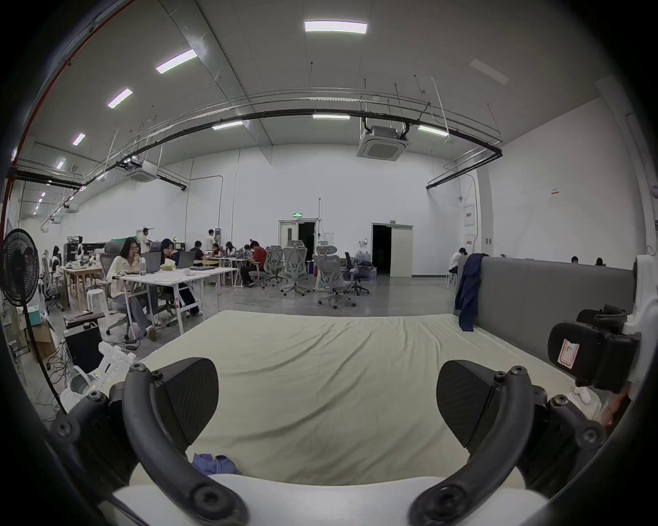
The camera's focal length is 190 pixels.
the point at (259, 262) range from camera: 474.2 cm.
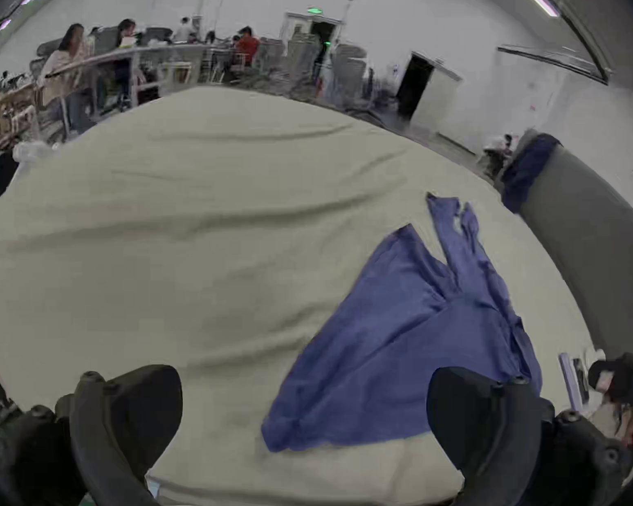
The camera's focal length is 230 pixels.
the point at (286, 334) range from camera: 24.0 cm.
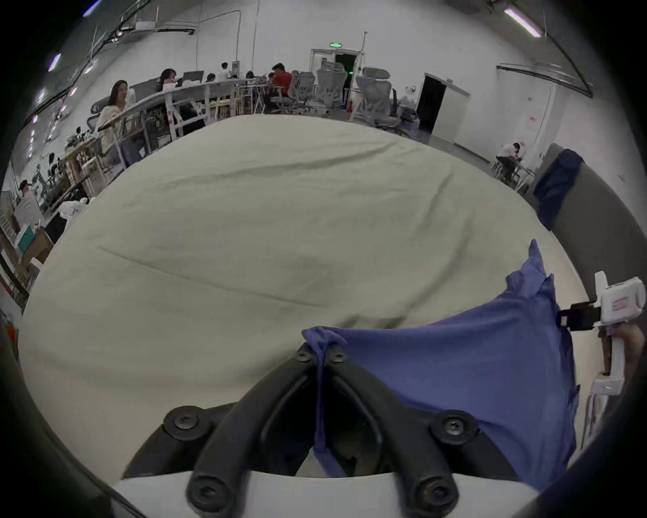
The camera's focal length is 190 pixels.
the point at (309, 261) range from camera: 20.8 cm.
